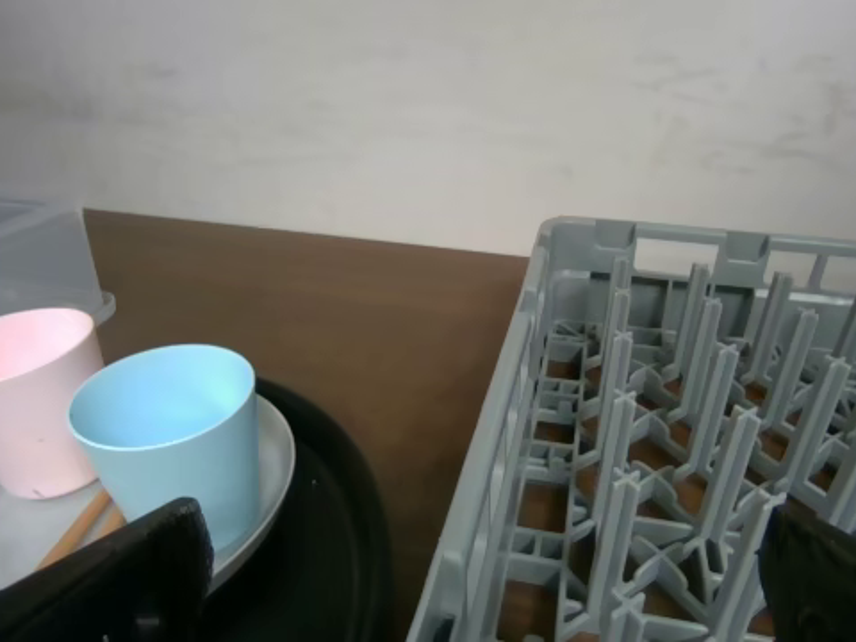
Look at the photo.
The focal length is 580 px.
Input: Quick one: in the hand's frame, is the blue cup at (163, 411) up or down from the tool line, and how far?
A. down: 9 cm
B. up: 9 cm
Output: A
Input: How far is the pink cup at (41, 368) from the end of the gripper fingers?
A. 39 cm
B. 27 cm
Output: B
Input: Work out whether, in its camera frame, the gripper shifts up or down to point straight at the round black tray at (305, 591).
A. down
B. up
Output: A
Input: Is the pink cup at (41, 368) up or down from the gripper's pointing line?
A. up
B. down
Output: B
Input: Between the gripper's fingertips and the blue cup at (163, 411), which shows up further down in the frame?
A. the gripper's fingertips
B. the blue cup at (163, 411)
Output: A
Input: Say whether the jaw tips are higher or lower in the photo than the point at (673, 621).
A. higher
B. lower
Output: A
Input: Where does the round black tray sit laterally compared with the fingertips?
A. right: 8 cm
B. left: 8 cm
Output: B
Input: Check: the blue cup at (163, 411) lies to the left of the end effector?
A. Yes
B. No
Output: A
